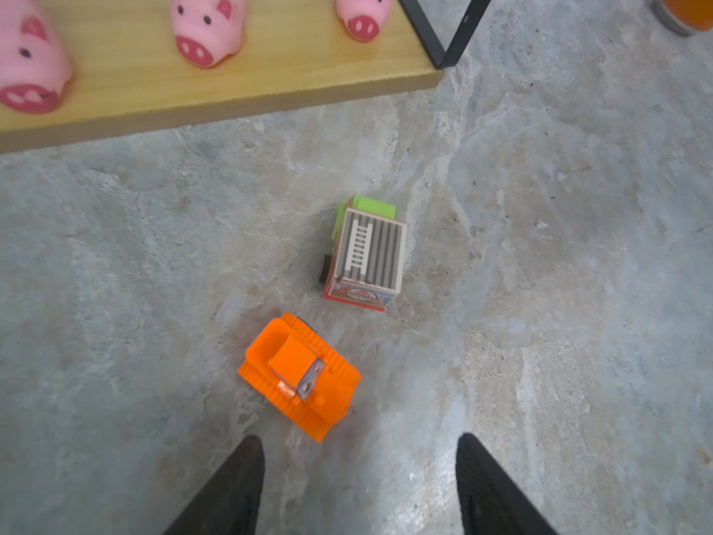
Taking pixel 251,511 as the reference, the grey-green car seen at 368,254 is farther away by 0.04 metres.
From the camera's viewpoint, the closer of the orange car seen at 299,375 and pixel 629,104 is the orange car seen at 299,375.
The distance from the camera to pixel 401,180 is 0.18 metres.
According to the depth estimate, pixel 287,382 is 0.11 metres from the camera.
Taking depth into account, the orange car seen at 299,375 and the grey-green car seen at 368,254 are 0.05 metres apart.
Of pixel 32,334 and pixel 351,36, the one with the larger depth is pixel 351,36.
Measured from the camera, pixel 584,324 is 0.18 metres away.
